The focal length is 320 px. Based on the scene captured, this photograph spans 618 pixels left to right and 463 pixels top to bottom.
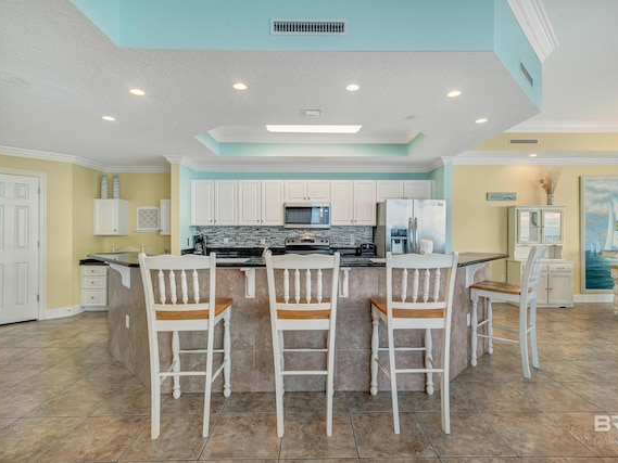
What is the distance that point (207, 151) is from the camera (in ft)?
15.1

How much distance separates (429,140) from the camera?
13.2 feet

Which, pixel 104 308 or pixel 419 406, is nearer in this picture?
pixel 419 406

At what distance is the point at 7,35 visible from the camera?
6.22 feet

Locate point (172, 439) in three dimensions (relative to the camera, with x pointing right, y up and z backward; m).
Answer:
(-0.83, -1.28, -1.96)

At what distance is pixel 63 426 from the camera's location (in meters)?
2.13

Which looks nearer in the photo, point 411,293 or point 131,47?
point 131,47

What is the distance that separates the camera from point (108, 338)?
361cm

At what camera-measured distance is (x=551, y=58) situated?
2.95m

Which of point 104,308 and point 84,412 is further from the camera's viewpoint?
point 104,308

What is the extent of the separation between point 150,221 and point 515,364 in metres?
5.62

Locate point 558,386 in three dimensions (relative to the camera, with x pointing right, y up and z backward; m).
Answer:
(2.03, -1.26, -2.50)

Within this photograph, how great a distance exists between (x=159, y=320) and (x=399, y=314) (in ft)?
5.04

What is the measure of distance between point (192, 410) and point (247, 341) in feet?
1.91

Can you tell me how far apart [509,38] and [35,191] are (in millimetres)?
5978

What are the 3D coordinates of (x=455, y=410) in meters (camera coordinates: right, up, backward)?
(1.04, -1.27, -2.21)

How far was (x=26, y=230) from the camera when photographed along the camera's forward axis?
4625 mm

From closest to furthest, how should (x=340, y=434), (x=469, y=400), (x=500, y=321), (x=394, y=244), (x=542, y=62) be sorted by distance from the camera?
(x=340, y=434), (x=469, y=400), (x=542, y=62), (x=500, y=321), (x=394, y=244)

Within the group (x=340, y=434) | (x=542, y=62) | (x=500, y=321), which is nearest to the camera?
(x=340, y=434)

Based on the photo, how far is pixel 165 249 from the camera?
18.4ft

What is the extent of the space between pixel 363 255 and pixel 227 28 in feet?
13.5

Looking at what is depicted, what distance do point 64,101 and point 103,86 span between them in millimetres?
609

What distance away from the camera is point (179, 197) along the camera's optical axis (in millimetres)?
4922
